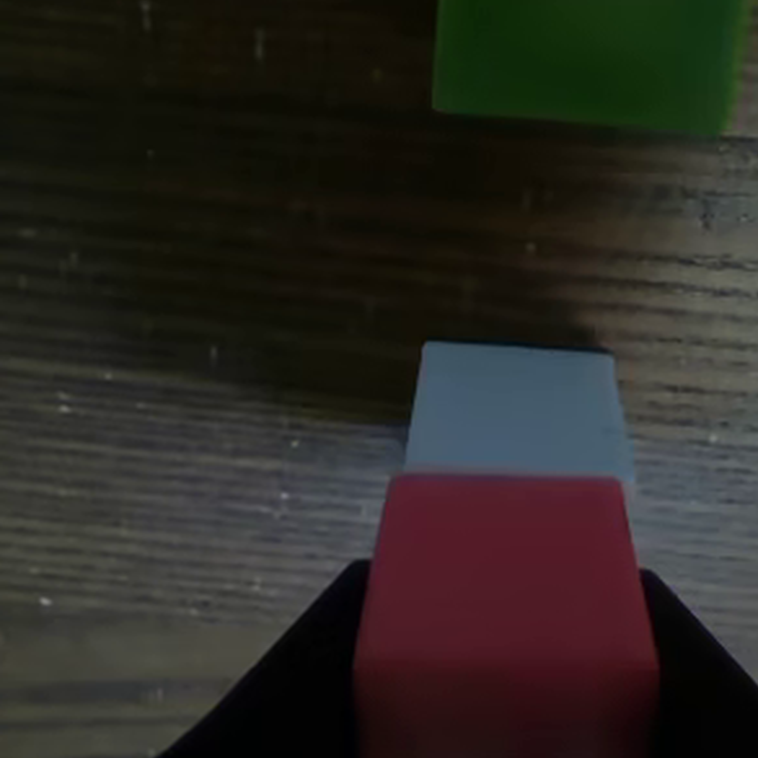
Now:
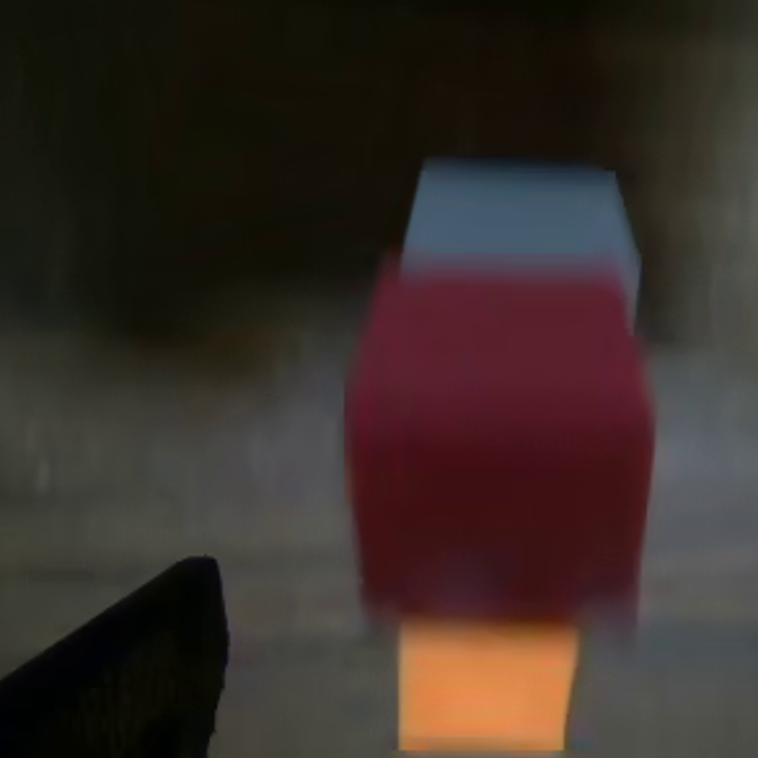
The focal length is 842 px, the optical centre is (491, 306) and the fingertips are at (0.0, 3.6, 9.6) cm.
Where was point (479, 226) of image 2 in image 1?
[482, 419]
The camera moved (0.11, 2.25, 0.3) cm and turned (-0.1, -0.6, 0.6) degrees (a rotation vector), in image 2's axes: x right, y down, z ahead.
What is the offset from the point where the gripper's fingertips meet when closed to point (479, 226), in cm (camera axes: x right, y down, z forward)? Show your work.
Same point in image 1: (482, 419)
Lens distortion: small
Without the rotation = (482, 419) rotated by (0.1, 0.6, -0.6) degrees = (492, 418)
Shift in y = 418 - 226 = 192 px
Pixels from centre = 418 - 306 = 112 px
Depth = (focal length * move down - pixels from centre * move ahead) / shift = (842 * 2.25 - 112 * 0.3) / 192 = (1894.5 - 33.6) / 192 = 1860.9 / 192 = 9.7 cm
Right of the camera = (x - centre x) * depth / focal length = (479 - 491) * 9.7 / 842 = -0.1 cm
Down from the camera = (y - centre y) * depth / focal length = (226 - 306) * 9.7 / 842 = -0.9 cm
Offset = (right, down, depth) - fingertips = (-0.1, -0.9, 9.7) - (0.0, 3.6, 9.6) = (-0.1, -4.5, 0.1) cm
Would the fingertips close on that exact spot? no
